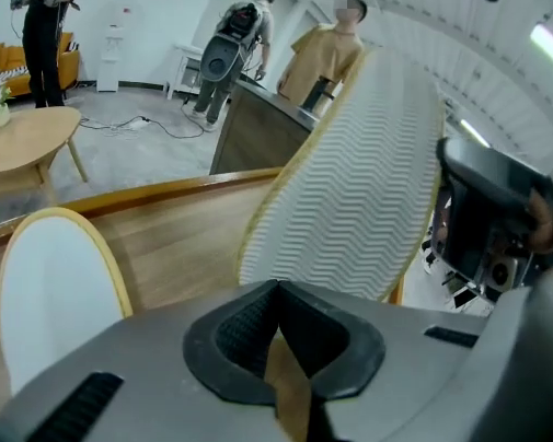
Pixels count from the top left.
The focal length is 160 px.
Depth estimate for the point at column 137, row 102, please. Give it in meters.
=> 1.313 m
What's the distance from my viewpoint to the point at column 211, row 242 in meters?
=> 0.153 m
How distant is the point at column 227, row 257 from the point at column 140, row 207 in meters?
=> 0.094 m
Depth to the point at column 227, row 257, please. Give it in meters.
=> 0.153 m
